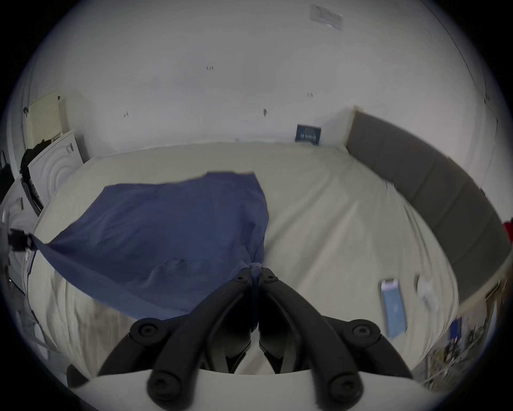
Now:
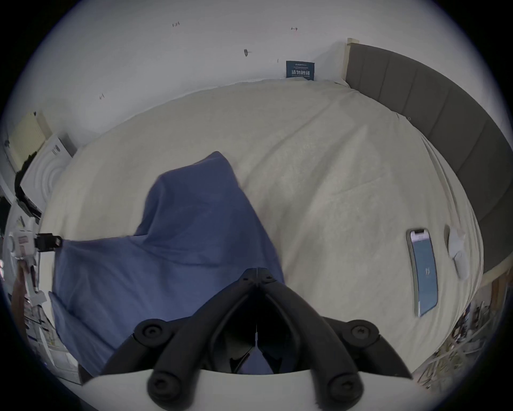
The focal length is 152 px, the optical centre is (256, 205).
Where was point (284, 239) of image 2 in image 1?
[293, 288]
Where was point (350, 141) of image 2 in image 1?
[343, 216]
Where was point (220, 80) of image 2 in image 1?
[238, 133]
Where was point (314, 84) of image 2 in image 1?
[318, 151]
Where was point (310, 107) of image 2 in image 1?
[314, 181]
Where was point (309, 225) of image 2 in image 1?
[309, 280]
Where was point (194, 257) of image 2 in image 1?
hidden
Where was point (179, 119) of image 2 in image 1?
[205, 172]
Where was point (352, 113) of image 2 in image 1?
[347, 186]
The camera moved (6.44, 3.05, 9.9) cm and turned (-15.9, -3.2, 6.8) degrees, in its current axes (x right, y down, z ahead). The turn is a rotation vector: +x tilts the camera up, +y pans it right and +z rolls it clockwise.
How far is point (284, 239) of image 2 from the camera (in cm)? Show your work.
In image 1: (293, 288)
Lens distortion: too large to triangulate
Estimated depth: about 17.9 cm
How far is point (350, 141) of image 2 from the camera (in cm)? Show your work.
In image 1: (343, 216)
Lens distortion: too large to triangulate
Estimated depth: about 26.4 cm
